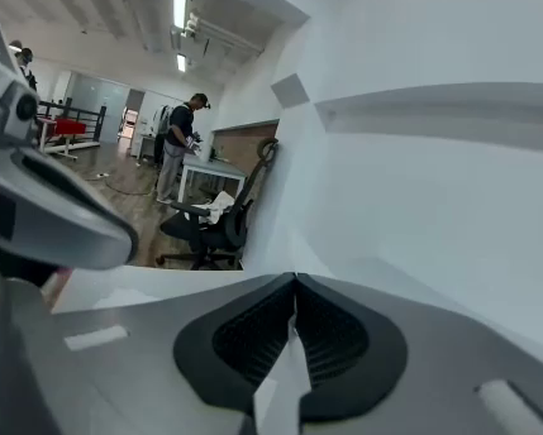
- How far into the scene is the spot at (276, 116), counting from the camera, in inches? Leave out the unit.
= 75.7
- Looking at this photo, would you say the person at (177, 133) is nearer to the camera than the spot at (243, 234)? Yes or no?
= no
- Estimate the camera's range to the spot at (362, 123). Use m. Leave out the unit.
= 1.001
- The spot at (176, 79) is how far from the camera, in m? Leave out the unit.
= 5.081
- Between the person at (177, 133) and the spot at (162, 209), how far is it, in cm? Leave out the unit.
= 117.5
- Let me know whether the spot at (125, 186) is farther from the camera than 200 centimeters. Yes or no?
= yes
